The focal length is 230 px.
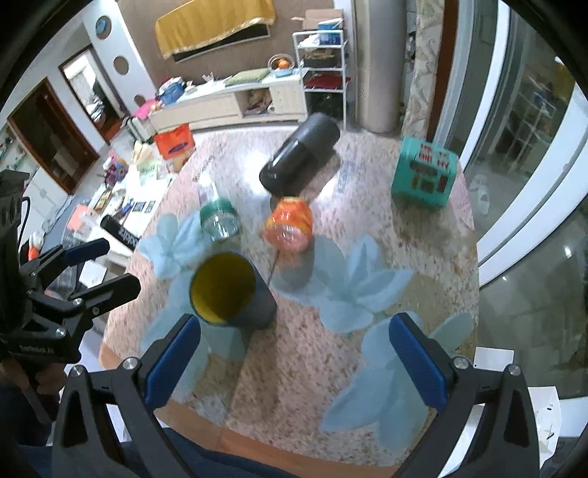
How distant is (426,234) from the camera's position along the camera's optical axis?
316mm

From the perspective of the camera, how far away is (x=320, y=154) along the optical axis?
36.9 cm

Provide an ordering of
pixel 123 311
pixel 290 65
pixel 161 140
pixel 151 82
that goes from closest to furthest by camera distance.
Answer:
pixel 123 311
pixel 161 140
pixel 290 65
pixel 151 82

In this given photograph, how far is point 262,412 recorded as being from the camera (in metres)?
0.239

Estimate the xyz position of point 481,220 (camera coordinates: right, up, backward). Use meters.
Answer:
(1.167, 0.185, -1.051)

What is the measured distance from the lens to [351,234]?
336mm

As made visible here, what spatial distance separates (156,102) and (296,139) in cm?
253.9

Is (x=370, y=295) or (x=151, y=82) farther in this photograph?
(x=151, y=82)

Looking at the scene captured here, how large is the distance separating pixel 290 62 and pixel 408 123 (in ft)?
3.364

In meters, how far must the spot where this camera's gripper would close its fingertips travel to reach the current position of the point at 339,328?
0.172

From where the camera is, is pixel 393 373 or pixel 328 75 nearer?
pixel 393 373

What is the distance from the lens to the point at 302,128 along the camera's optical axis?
1.194 feet

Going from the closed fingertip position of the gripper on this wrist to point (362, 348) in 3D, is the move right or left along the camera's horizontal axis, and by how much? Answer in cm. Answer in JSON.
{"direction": "right", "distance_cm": 8.5}

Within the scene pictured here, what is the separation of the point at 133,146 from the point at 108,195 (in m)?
1.980

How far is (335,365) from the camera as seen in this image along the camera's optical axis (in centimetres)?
25.7

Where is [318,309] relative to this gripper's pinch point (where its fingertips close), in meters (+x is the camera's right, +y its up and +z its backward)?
(0.029, -0.043, -0.165)

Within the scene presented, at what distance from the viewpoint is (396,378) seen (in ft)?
0.769

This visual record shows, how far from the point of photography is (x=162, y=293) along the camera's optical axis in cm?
34.0

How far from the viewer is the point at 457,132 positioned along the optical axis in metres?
1.128

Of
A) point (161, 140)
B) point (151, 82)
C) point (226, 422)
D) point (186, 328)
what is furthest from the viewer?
point (151, 82)

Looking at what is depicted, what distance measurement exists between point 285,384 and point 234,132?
1.876 feet

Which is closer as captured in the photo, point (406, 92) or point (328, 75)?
point (406, 92)

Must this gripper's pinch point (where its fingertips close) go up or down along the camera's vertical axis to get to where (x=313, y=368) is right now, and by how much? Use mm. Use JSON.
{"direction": "down", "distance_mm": 115}

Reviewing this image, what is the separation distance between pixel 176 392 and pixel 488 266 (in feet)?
3.288

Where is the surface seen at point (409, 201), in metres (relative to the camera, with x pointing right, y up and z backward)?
(0.193, 0.083, -0.343)

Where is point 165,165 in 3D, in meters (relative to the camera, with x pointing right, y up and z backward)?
(-0.655, 0.424, -0.936)

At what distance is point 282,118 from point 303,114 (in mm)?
192
